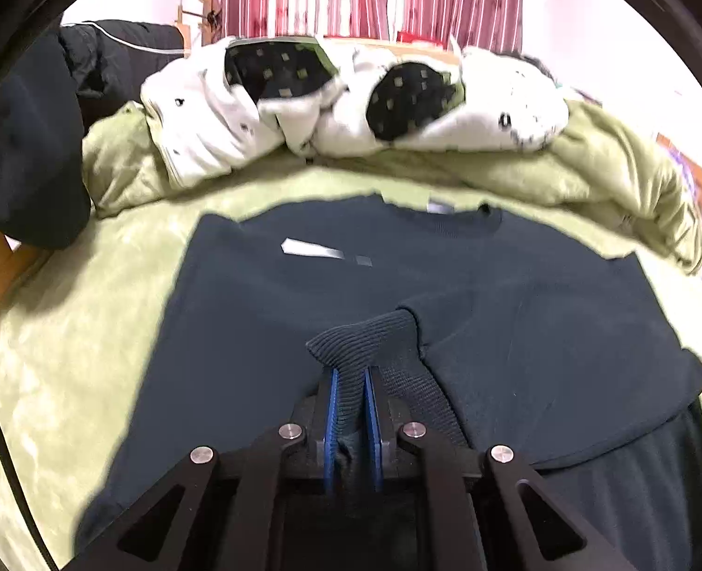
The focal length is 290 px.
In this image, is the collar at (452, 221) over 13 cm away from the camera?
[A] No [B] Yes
[B] Yes
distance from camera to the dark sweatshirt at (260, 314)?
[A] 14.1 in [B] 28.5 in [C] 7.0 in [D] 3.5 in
[C] 7.0 in
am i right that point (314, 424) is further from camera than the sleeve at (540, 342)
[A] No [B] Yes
[A] No
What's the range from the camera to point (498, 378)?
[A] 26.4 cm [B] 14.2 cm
[B] 14.2 cm
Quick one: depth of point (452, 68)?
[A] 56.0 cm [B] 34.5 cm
[B] 34.5 cm
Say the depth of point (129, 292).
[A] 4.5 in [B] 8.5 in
[B] 8.5 in
